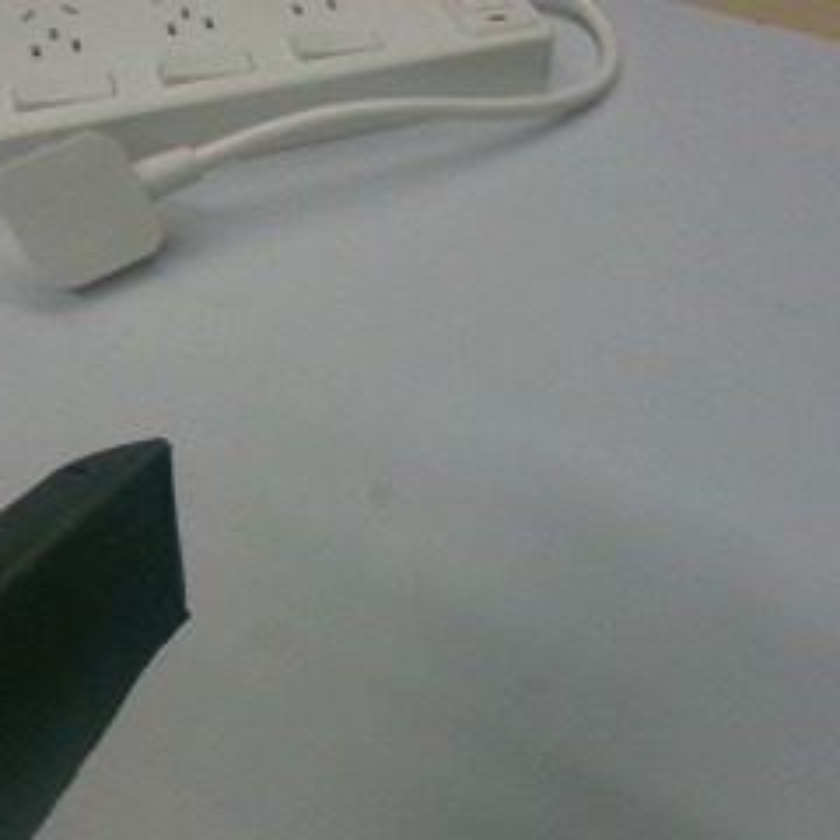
Input: what is distance of the plug to the camera
Roughly is fine.
Output: The camera is 21 cm from the plug.
Input: What's the camera's distance to the power strip? Roughly is fine.
Output: The depth is 24 cm.
Input: Not the length, the width: how wide is the plug? Roughly is fine.
Output: Close to 4 cm.
